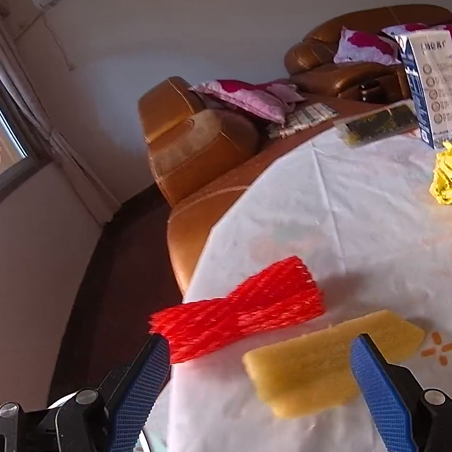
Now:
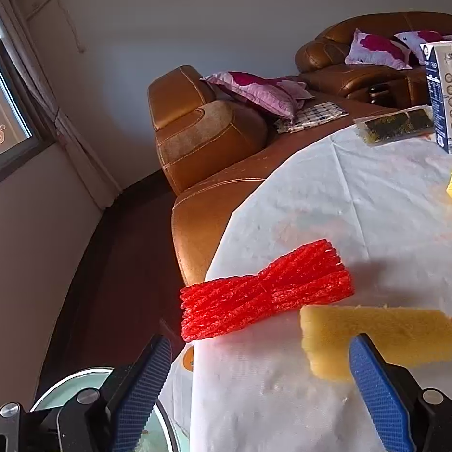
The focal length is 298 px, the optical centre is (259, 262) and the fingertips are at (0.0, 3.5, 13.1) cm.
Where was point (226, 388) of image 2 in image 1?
[196, 412]
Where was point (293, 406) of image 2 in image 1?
[259, 432]
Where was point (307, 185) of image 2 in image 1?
[285, 195]
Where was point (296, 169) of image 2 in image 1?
[275, 179]
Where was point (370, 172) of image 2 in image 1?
[350, 176]
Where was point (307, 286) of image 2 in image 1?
[274, 307]
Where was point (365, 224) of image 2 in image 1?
[343, 234]
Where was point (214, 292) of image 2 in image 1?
[183, 317]
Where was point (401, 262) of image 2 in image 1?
[379, 273]
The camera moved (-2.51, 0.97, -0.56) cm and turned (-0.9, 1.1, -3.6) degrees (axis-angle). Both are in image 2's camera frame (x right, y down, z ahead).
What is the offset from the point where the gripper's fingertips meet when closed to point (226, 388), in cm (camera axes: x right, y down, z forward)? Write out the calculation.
In image 1: (196, 412)
Lens distortion: too large to triangulate
Estimated depth ≈ 16.1 cm
Right of the camera ≈ -1.9 cm
Down from the camera ≈ 7.3 cm
Offset = (right, down, depth) - fingertips = (-1.9, 7.3, 16.1) - (0.0, 3.5, 13.1) = (-1.9, 3.8, 3.0) cm
If I closed now, would that point be between the fingertips? no
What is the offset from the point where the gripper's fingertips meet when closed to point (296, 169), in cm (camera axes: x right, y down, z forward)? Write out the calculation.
In image 1: (275, 179)
Lens distortion: too large to triangulate
Estimated depth ≈ 34.1 cm
Right of the camera ≈ 4.4 cm
Down from the camera ≈ -11.1 cm
Offset = (right, down, depth) - fingertips = (4.4, -11.1, 34.1) - (0.0, 3.5, 13.1) = (4.4, -14.6, 21.0) cm
If I closed now, would that point be between the fingertips? no
